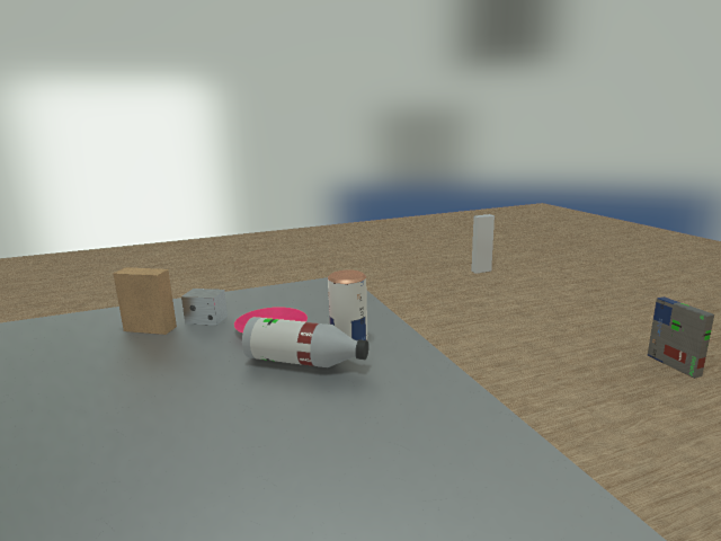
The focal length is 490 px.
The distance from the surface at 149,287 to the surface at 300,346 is 33.5 cm.
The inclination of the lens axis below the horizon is 17°.
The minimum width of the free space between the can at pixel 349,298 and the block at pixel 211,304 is 23.7 cm.
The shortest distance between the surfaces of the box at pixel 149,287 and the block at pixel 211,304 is 1.8 cm.
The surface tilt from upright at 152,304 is 0°.
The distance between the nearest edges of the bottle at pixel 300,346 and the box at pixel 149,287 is 20.4 cm.
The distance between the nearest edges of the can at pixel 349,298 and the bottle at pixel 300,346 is 3.0 cm.
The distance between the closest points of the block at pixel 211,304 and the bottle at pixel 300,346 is 14.8 cm.
